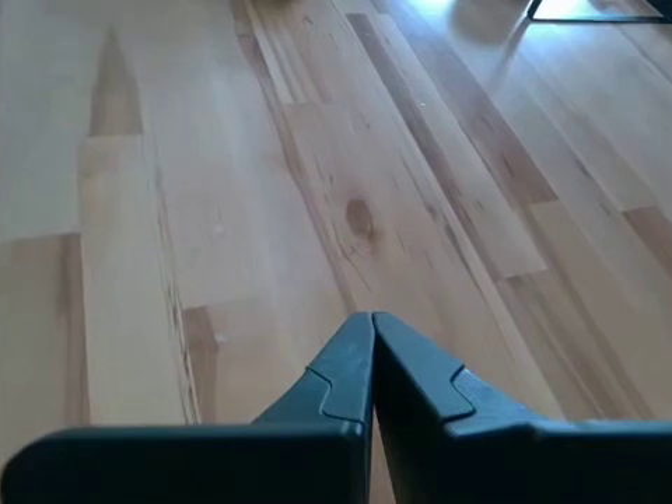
Seen from the camera, point (342,121) lies at a depth of 325 mm.
The camera sees point (630,227) at a depth of 322 mm.
Point (160,86) is at a depth of 309 mm.
In this image, the depth of point (95,221) is roughly 242 mm.
The camera depth at point (570,172) is 342 mm.
The distance from the camera to point (527,121) comes out to 368 mm.
The distance from point (527,121) to point (570,172) is 57 mm.
From the lens, point (305,217) is about 271 mm away.
